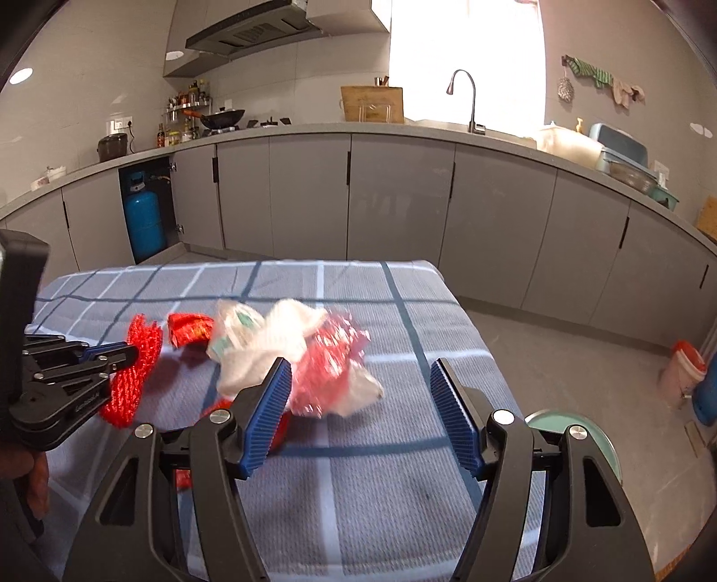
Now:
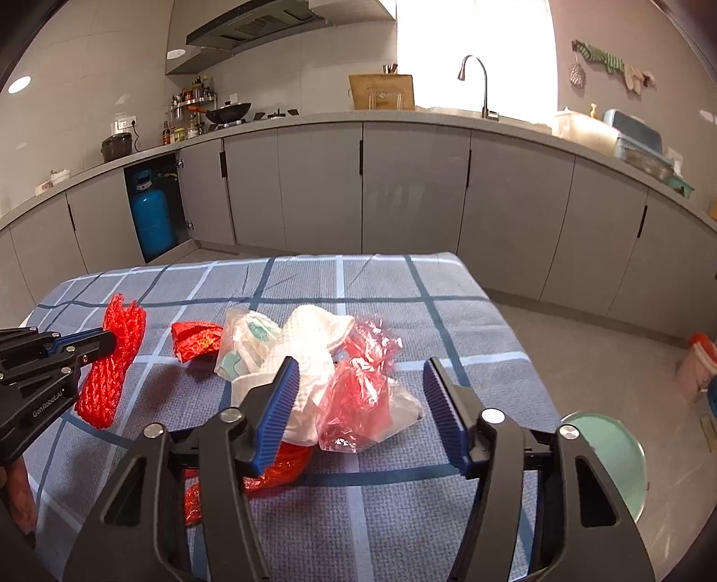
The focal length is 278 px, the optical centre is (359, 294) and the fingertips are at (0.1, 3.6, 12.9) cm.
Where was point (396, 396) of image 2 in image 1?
[358, 377]
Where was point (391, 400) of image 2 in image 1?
[354, 379]
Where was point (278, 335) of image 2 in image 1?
[262, 324]
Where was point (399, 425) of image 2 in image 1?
[362, 403]
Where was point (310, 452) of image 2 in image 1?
[285, 425]
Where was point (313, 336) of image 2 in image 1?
[290, 323]
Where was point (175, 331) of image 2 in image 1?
[172, 319]
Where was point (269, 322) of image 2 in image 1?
[255, 314]
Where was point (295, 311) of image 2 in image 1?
[276, 303]
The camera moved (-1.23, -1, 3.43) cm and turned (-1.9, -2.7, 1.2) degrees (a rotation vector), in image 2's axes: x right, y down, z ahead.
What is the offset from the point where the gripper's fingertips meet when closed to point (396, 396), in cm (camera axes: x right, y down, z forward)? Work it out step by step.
Match in image 1: (358, 377)
Lens distortion: too large to triangulate
Depth: about 16.0 cm
Right of the camera: about 2.3 cm
Down from the camera: about 6.3 cm
Offset = (right, down, depth) - fingertips = (2.3, 6.3, 16.0) - (0.1, 3.6, 12.9) = (2.2, 2.7, 3.1) cm
Would closing now pinch that exact spot? no
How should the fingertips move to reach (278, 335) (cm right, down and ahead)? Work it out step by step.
Match in image 1: (262, 324)
Lens distortion: small
Without the rotation = (262, 324) rotated by (1.9, 2.7, -1.2) degrees = (277, 316)
Disparity in y = 316 - 335 = -19 px
Pixels from centre = 316 - 294 = 22 px
Depth = (focal length * move down - pixels from centre * move ahead) / disparity = (278 * (-1) - 22 * 3.43) / (-19) = (-278 - 75.46) / (-19) = -353.46 / (-19) = 18.6 cm
Right of the camera: about -5.6 cm
Down from the camera: about 2.9 cm
Offset = (right, down, depth) - fingertips = (-5.6, 2.9, 18.6) - (0.1, 3.6, 12.9) = (-5.7, -0.7, 5.7) cm
Would closing now pinch that exact spot? no
